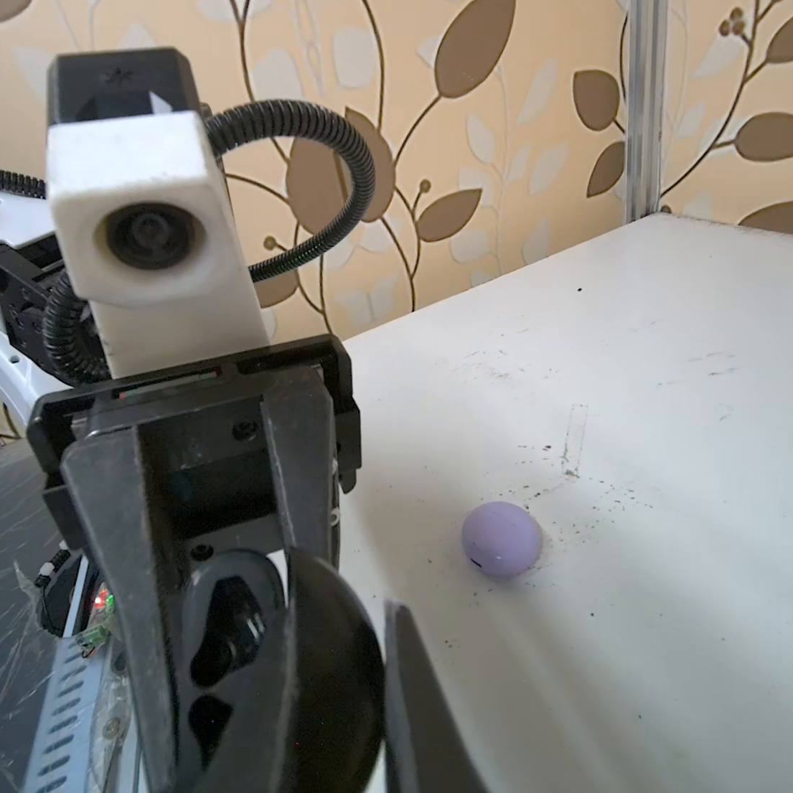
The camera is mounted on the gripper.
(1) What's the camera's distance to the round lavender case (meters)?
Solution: Close to 0.31 m.
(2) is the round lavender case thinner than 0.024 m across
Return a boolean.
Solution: False
